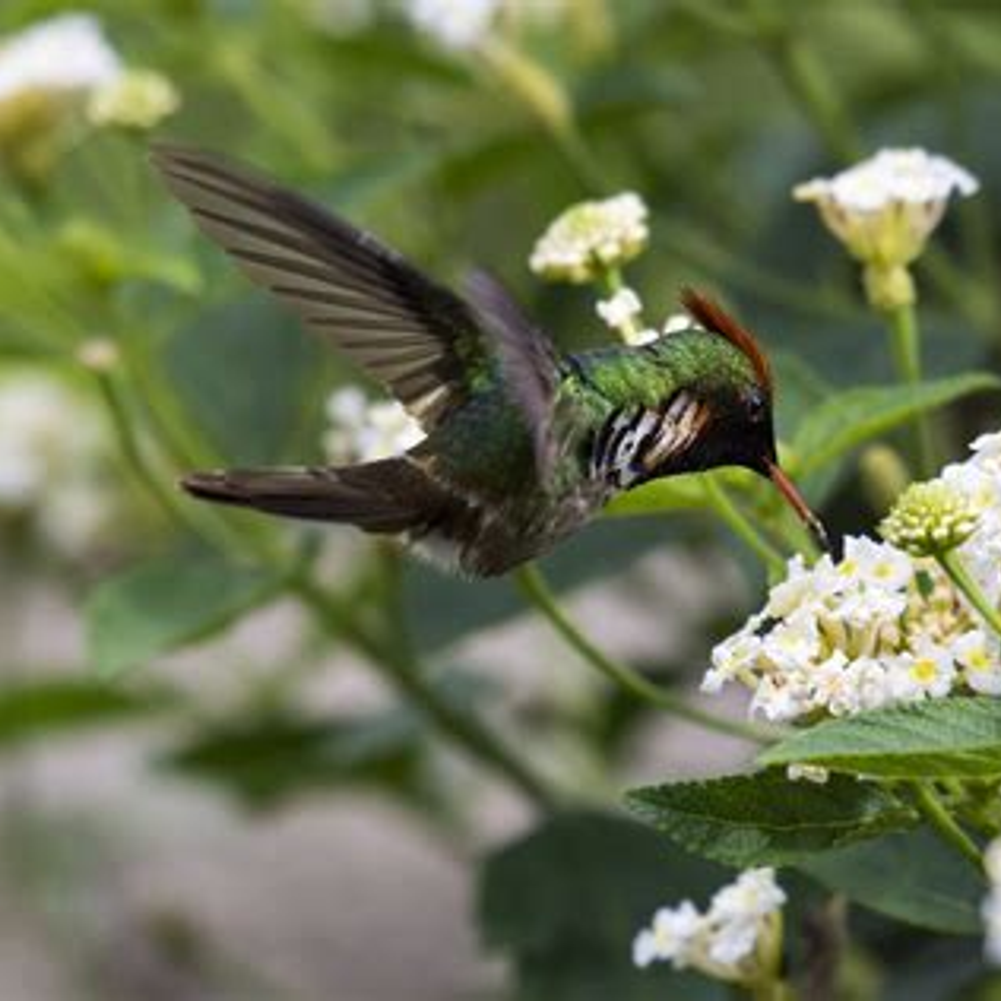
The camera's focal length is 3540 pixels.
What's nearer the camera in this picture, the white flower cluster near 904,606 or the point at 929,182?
white flower cluster near 904,606
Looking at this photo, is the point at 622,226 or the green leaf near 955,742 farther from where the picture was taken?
point at 622,226
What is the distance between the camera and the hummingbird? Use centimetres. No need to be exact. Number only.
37
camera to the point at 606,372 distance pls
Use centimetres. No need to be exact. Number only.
37
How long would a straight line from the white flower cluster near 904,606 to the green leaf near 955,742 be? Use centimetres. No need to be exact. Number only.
2
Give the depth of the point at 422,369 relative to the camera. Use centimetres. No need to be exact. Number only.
37
